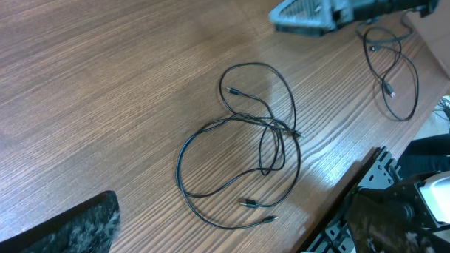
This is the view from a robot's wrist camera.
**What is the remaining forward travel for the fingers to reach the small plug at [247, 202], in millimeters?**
About 233mm, forward only.

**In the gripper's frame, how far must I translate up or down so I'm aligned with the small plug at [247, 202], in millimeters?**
The gripper should go 232mm down.

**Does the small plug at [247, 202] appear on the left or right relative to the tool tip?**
Right.

